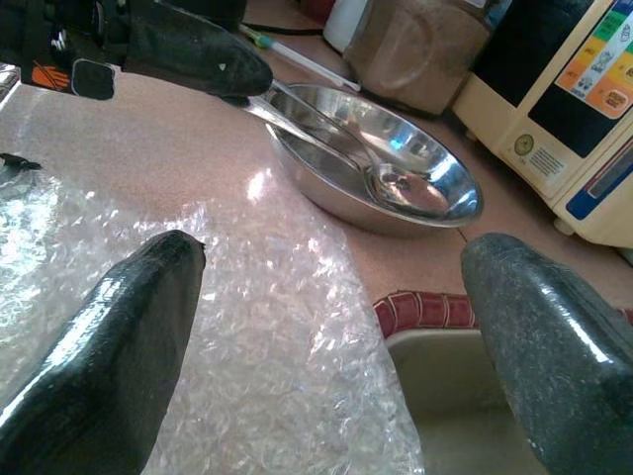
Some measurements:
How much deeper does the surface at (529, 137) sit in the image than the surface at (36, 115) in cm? 13.4 cm
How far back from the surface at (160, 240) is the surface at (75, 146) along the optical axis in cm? 12.7 cm
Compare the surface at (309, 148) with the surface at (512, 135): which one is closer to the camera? the surface at (309, 148)
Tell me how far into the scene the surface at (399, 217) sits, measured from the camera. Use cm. 22.2 cm
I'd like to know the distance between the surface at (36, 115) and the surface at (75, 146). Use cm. 3.6 cm
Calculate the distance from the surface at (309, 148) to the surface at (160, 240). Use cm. 19.4 cm
